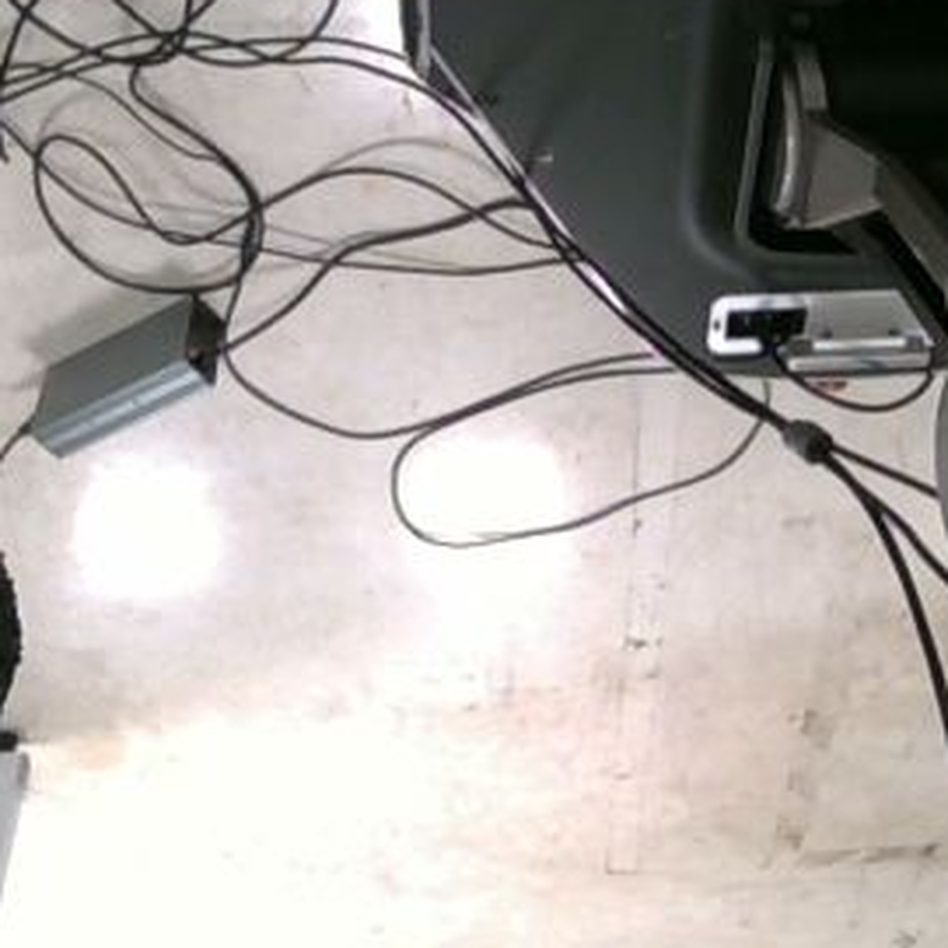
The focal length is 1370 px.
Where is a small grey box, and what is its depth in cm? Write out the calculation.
Location: (110, 383)
Edges: (33, 419), (220, 332)
Size in pixels = √((220 - 33)² + (419 - 332)²) = 206 px
Actual size ≈ 21.6 cm
Distance from the camera = focal length · actual size / size in pixels = 1370 · 21.6 / 206 = 143.7 cm
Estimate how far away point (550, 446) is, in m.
1.56
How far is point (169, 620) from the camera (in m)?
1.77
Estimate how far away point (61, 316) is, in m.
1.41
